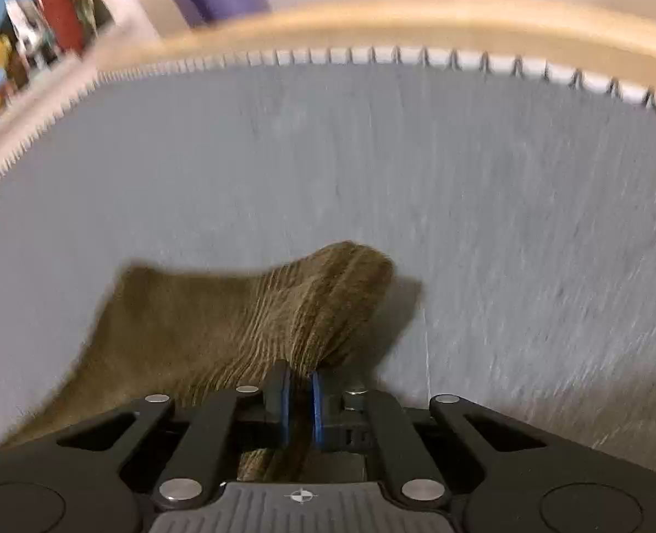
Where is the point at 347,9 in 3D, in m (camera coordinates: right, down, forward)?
(0.028, -0.322, 0.443)

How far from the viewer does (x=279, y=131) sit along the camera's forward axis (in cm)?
39.6

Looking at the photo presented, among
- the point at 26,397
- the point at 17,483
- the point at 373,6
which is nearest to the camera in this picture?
the point at 17,483

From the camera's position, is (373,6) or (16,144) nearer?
(373,6)

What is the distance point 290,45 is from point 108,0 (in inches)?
41.71

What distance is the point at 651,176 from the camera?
0.667 feet

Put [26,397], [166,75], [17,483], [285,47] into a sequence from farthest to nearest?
1. [166,75]
2. [285,47]
3. [26,397]
4. [17,483]

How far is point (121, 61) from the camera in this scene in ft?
3.232

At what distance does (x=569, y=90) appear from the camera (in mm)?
282

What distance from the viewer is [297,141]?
14.57 inches

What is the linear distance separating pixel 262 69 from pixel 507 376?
53.6 centimetres

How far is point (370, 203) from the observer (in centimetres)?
28.0

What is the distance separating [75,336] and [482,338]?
0.325 m

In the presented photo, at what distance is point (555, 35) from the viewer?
282mm

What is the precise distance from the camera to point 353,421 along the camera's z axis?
0.315 feet

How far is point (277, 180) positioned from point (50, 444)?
0.971 ft

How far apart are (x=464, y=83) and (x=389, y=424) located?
0.341 metres

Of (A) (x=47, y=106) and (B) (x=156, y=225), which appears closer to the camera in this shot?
(B) (x=156, y=225)

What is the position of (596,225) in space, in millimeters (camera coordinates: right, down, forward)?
(156, -24, 201)

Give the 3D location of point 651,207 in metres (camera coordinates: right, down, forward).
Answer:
(0.197, -0.036, 0.191)

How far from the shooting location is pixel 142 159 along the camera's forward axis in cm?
50.2

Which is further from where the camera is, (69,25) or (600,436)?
(69,25)

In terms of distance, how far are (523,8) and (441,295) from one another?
11.60 inches
